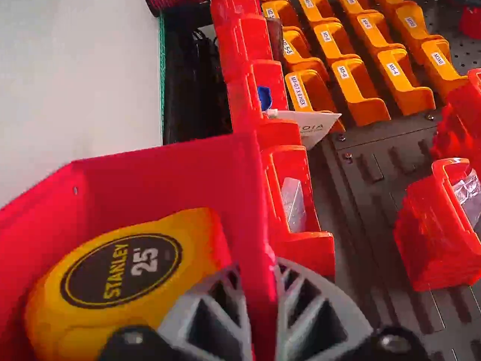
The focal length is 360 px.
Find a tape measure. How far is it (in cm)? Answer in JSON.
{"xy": [127, 276], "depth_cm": 12.1}
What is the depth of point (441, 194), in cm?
34.3
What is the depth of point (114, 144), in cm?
27.9
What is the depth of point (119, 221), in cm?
19.0
